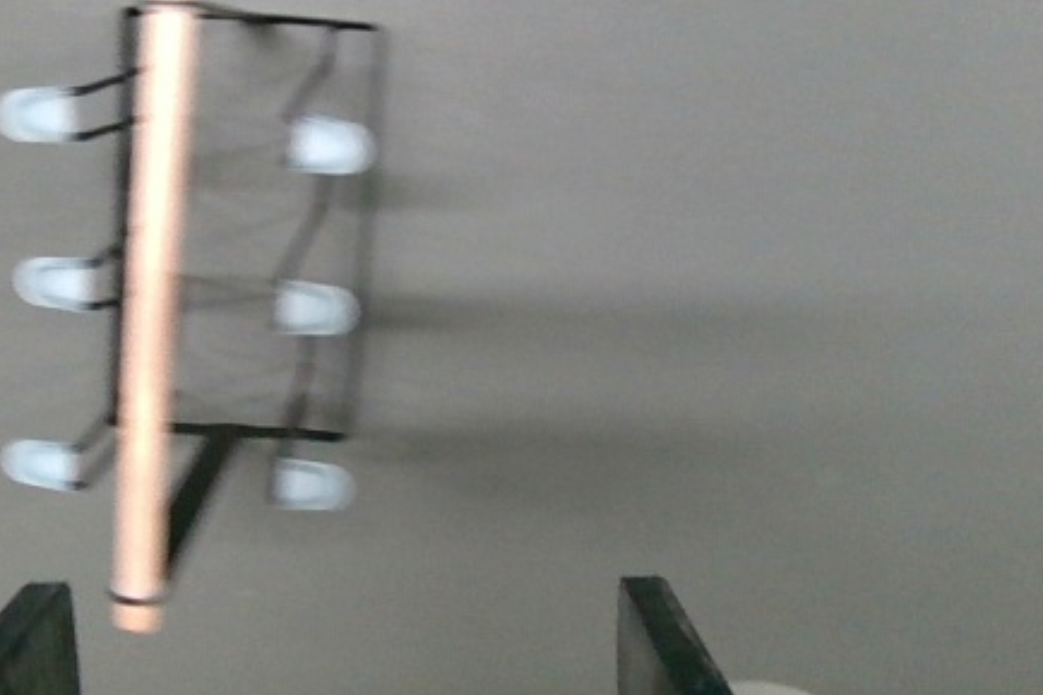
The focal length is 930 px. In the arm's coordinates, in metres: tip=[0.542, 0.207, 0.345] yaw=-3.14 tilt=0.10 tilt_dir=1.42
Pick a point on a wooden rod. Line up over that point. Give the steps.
Wooden rod: at (169, 37)
Going straight down, the gripper lands at: (399, 284)
Offset right in the picture ~ -0.069 m
Offset up in the picture ~ 0.117 m
Picture right, in the arm's axes = (cos(yaw), sin(yaw)) = (cos(-3.14), sin(-3.14)) = (-1.000, -0.002)
Picture up, in the arm's axes = (-sin(yaw), cos(yaw)) = (0.002, -1.000)
Move = offset right * picture right + offset up * picture up = -0.069 * (-1.000, -0.002) + 0.117 * (0.002, -1.000) = (0.069, -0.117) m
Goal = tip + move = (0.542, 0.207) + (0.069, -0.117) = (0.611, 0.090) m
Distance to move = sqrt(0.069**2 + (-0.117)**2) = 0.136 m
Lined up before the move (within 0.02 m)? 0.136 >= 0.02, so no
